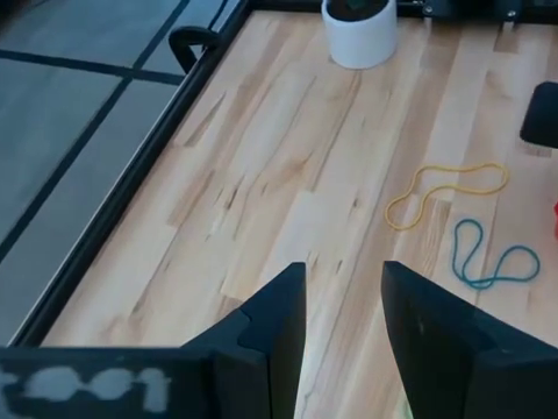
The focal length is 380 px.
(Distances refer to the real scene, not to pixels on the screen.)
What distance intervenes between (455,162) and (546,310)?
0.18 m

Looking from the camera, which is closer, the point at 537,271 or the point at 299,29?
the point at 537,271

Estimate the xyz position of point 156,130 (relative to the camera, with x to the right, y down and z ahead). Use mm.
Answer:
(-178, -115, 571)

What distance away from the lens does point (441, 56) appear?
19.80 inches

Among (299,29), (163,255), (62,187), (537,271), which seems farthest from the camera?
(62,187)

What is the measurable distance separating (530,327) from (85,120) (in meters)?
2.32

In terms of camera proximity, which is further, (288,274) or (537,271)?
(537,271)

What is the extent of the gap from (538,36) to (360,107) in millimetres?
257

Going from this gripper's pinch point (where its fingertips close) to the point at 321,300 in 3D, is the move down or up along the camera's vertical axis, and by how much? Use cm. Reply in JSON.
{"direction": "down", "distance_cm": 7.5}

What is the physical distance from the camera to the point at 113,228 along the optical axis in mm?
521

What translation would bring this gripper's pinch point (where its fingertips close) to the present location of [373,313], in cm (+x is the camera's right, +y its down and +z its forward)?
(7.5, 8.4, 26.1)

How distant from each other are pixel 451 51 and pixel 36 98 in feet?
8.43

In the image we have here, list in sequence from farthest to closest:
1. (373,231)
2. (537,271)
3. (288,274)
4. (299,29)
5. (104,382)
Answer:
(299,29), (373,231), (537,271), (288,274), (104,382)

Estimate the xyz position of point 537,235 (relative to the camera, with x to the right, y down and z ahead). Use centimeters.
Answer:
(26.1, 2.6, 35.5)

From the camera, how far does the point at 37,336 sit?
464 millimetres

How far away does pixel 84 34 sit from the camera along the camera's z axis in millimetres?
2605

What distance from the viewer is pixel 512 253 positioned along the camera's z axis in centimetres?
35.4

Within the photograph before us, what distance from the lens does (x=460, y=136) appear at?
43.4 centimetres

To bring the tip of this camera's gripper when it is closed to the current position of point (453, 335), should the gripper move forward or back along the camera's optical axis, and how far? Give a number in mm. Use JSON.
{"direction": "back", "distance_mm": 45}

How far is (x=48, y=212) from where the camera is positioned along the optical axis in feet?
6.21

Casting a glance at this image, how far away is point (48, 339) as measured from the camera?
466 millimetres

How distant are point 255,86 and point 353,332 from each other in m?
0.39

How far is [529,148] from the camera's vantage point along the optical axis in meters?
0.40

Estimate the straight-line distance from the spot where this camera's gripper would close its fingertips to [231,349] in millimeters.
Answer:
55

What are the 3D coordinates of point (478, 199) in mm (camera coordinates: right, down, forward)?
(217, -11, 391)

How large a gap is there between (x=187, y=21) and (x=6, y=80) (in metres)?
1.24

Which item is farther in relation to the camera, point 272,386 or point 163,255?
point 163,255
